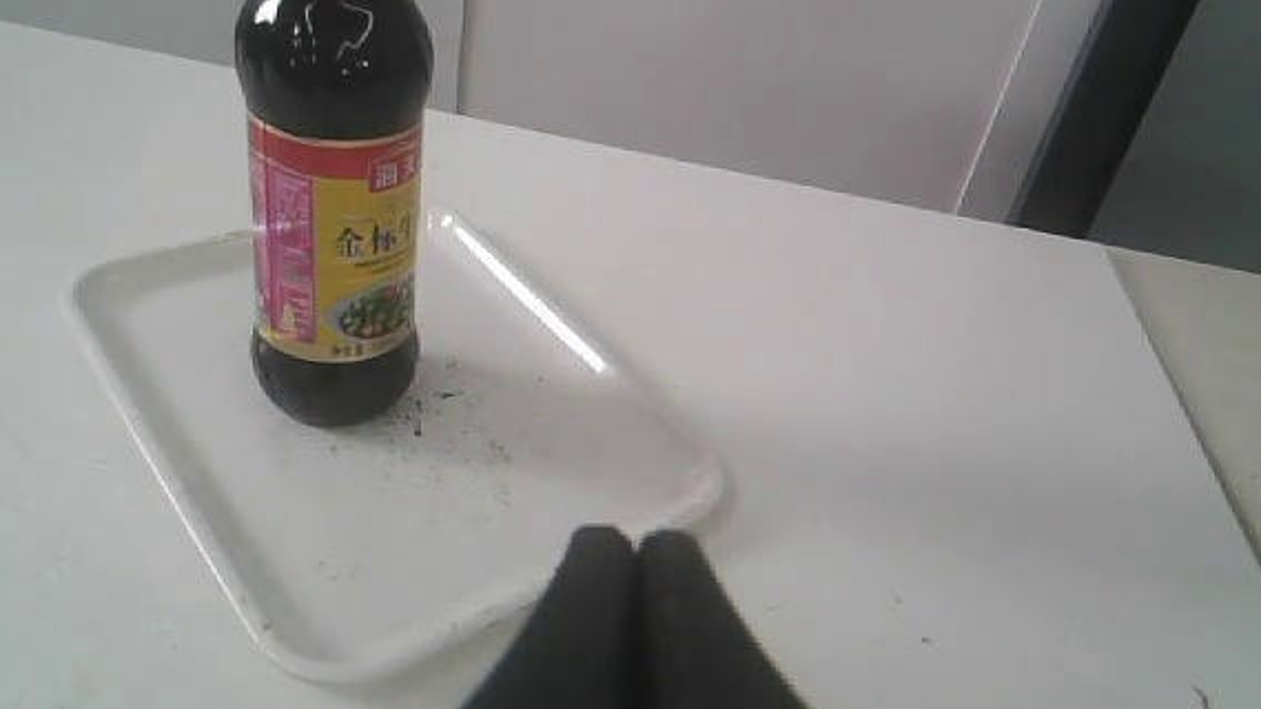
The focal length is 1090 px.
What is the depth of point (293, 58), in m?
0.353
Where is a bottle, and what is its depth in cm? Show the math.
Position in the image: (331, 32)
Edge pixels: (249, 131), (419, 131)
Apparent size = 419 - 249 = 170 px
Physical size: about 5.7 cm
Depth = focal length * physical size / apparent size = 1090 * 5.7 / 170 = 36.5 cm
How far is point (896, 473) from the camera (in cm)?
48.3
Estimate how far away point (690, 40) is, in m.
1.043
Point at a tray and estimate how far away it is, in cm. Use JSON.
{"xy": [368, 546], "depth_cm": 39.9}
